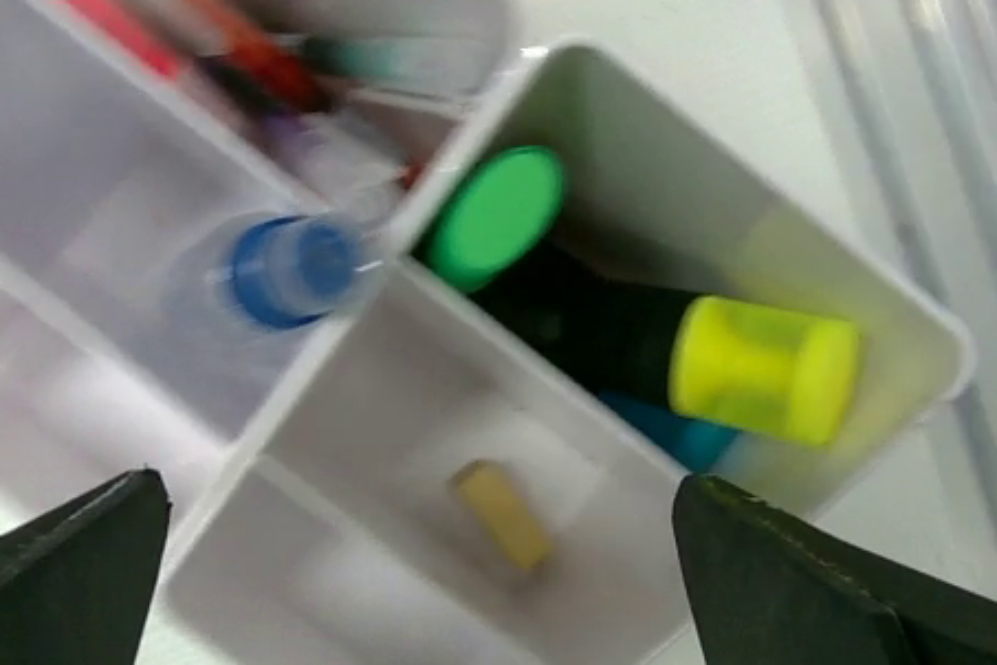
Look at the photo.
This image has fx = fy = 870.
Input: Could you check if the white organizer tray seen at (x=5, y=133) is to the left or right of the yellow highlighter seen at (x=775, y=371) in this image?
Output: Left
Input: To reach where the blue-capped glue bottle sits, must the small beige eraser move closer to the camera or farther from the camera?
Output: Closer
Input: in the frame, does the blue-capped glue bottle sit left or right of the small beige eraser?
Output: Left
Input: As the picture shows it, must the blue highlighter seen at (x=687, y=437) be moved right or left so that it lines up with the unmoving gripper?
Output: Left
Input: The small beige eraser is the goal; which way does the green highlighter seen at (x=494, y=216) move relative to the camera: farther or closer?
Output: Farther
